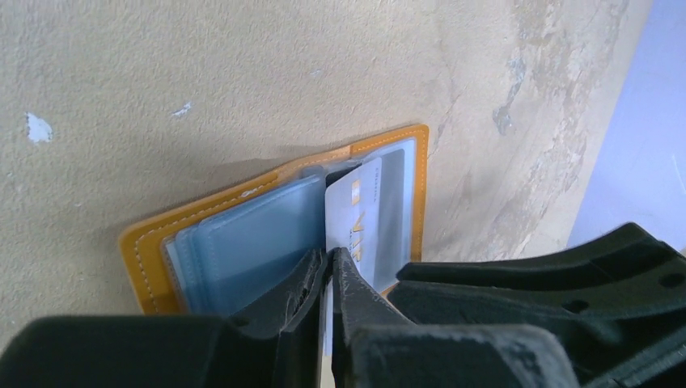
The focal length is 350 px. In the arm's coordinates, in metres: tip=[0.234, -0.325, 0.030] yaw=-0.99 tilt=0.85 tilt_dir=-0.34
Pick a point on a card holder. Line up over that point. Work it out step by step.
Card holder: at (213, 252)
Where the gripper would land: (309, 243)
Offset right in the picture ≈ -0.043 m
Offset up in the picture ≈ 0.010 m (measured parallel to the ground, though from here the point appears below the landing spot)
Picture right, in the arm's axes = (cos(yaw), sin(yaw)) = (cos(-0.99), sin(-0.99)) = (0.549, -0.836)
Picture up, in the arm's axes = (-sin(yaw), cos(yaw)) = (0.836, 0.549)
Move = offset right × picture right + offset up × picture up = -0.043 × (0.549, -0.836) + 0.010 × (0.836, 0.549) = (-0.015, 0.041) m
Target = tip + move = (0.234, -0.325) + (-0.015, 0.041) = (0.219, -0.284) m
Length of the move = √((-0.015)² + 0.041²) = 0.044 m
Lined up before the move (within 0.02 m)? 0.044 ≥ 0.02, so no
